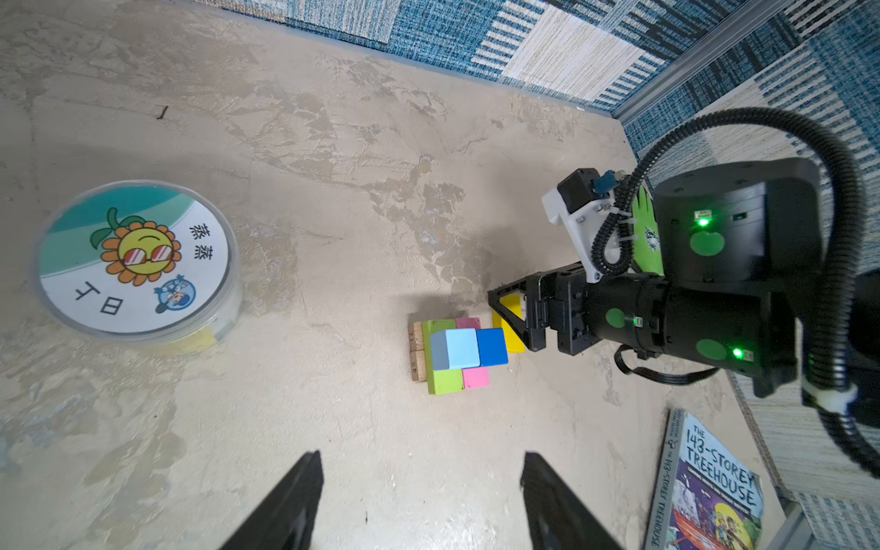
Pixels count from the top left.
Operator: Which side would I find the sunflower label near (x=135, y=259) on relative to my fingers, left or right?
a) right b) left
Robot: b
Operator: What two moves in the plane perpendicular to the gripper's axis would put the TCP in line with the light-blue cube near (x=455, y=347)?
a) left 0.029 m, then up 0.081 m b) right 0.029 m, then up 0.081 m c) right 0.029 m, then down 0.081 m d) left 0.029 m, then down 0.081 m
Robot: c
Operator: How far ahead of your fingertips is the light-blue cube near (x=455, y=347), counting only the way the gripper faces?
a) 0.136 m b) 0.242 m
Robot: a
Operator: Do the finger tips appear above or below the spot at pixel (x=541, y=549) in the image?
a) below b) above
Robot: b
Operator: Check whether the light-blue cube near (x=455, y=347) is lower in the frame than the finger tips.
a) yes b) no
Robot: b
